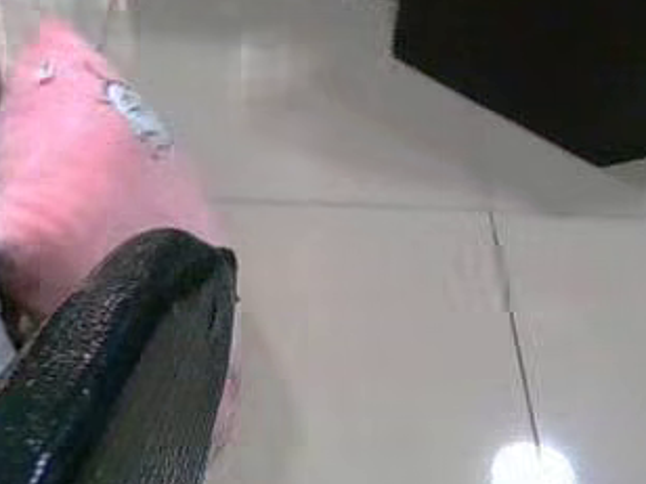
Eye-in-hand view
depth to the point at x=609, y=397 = 91.6 cm
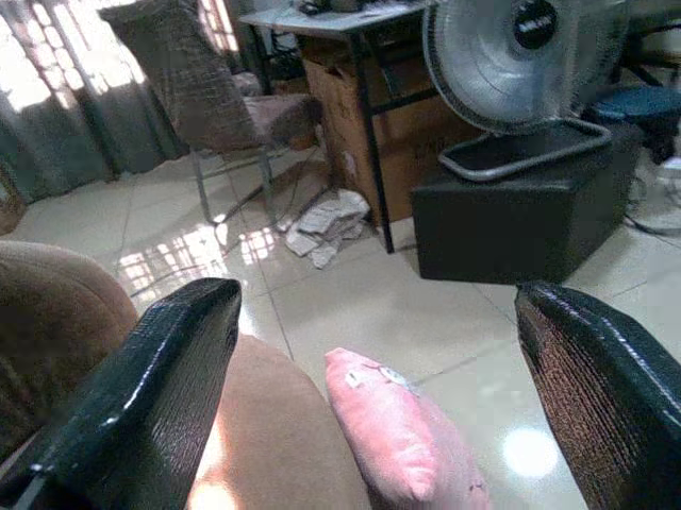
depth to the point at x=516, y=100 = 98.4 cm
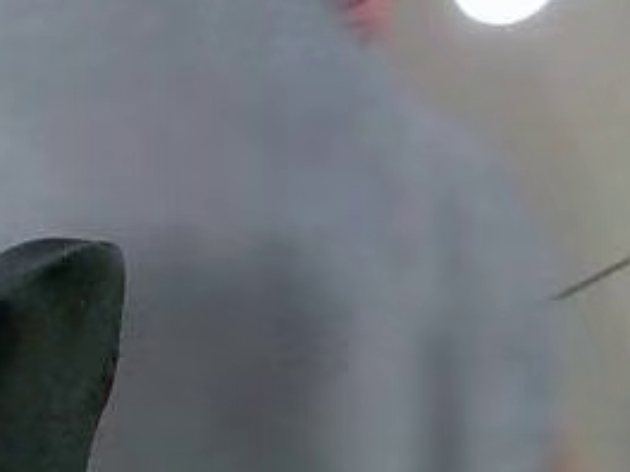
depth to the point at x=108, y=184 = 17.4 cm
